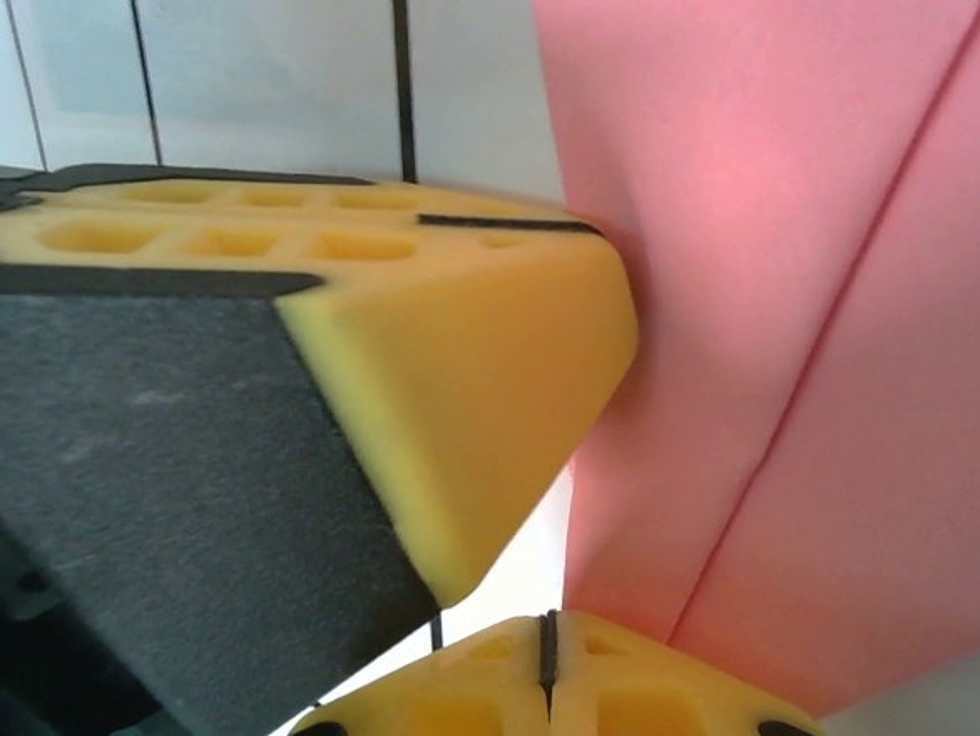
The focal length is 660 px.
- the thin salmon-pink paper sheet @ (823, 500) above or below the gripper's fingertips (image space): above
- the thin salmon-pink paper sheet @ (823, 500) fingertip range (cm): 4.3
